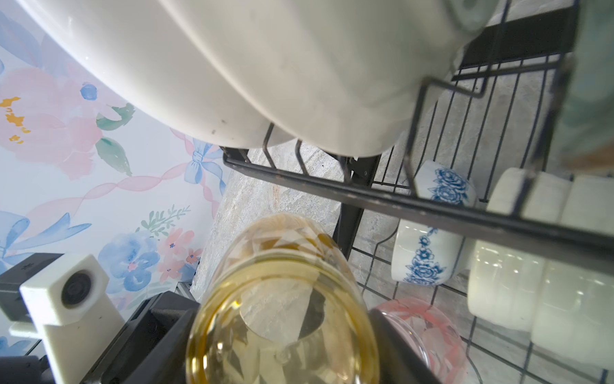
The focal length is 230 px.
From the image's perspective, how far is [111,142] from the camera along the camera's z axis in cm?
45.6

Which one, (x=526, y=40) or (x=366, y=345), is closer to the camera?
(x=366, y=345)

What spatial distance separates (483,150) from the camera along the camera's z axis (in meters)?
0.286

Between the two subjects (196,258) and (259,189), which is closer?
(259,189)

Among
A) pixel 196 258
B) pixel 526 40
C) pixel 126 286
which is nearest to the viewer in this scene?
pixel 526 40

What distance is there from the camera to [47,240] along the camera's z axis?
405 mm

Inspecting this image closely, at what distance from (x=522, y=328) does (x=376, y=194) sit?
6.63 inches

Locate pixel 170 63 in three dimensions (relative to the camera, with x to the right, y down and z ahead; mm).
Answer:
(-45, -39, 71)

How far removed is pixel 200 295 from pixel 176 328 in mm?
551

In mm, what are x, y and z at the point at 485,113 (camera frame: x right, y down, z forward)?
(205, -85, 293)

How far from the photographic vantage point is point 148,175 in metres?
0.521

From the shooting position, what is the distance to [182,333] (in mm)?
74

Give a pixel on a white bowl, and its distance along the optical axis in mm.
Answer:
[546,288], 149 mm

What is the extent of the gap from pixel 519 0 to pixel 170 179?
2.245 feet

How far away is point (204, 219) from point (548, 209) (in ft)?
2.200

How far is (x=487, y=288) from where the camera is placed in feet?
0.546

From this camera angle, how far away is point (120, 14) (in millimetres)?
59

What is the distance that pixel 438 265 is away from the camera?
195 mm
